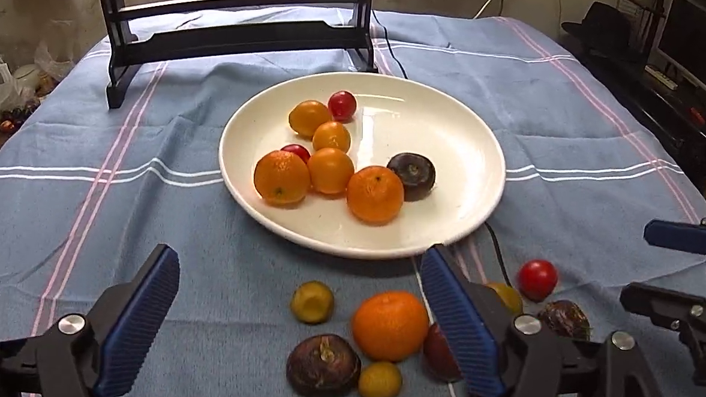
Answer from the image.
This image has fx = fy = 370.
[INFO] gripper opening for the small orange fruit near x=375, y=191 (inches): 1.7
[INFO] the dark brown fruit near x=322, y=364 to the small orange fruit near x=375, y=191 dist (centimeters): 13.1
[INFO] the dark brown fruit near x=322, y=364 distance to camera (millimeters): 180
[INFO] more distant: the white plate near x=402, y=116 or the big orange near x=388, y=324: white plate
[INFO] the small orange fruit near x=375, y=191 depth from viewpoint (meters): 0.265
